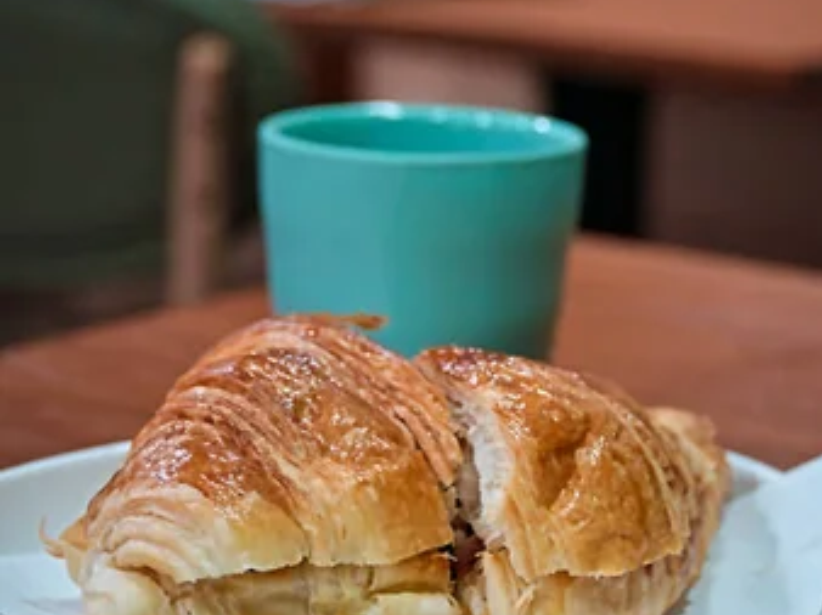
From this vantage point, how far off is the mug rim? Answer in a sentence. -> Along the camera's viewing axis, the mug rim is 83.4 cm out.
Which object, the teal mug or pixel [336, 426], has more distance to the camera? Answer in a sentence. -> Seen from the camera, of the teal mug and pixel [336, 426] the further one is the teal mug.
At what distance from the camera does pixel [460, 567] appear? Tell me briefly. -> The distance from the camera to pixel [460, 567] is 61.2 cm.
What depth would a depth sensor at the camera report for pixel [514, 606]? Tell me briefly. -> The depth of pixel [514, 606] is 59.7 cm.
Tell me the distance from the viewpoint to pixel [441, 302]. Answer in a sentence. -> From where the picture was taken, pixel [441, 302] is about 78.3 cm away.
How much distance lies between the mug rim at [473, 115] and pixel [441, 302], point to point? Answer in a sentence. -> Between the mug rim at [473, 115] and pixel [441, 302], the distance is 7.3 cm.
